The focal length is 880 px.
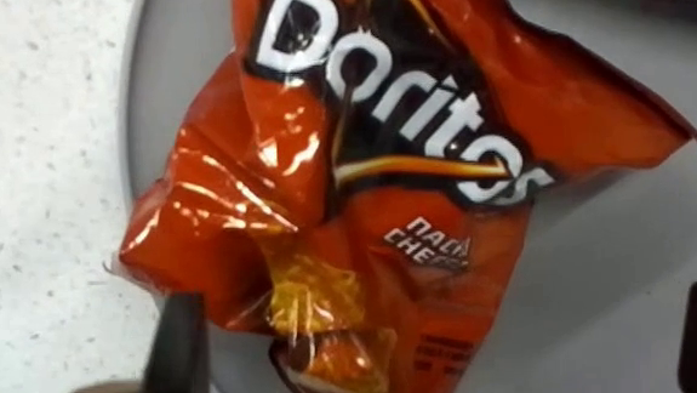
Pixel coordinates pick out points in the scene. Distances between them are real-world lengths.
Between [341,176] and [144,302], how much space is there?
0.113 m

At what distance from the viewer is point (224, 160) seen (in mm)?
206

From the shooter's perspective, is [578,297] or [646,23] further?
[578,297]

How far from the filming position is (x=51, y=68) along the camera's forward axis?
0.862 ft

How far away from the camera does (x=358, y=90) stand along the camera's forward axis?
0.197 meters

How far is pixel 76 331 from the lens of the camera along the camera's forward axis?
289 mm

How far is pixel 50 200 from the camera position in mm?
276

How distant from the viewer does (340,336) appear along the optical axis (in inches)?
8.30

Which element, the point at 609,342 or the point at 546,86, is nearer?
the point at 546,86

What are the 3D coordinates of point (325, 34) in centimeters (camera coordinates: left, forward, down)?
(0.5, 19.4, -3.5)

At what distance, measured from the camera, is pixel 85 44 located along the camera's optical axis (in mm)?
260

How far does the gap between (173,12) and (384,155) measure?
8.2 cm

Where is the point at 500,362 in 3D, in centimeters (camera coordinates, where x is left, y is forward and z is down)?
(-4.7, 28.3, 5.2)

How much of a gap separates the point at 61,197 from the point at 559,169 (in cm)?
15.4

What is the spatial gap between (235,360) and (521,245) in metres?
0.097

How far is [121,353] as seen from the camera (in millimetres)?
291

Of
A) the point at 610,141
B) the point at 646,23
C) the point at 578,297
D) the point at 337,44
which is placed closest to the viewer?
the point at 337,44
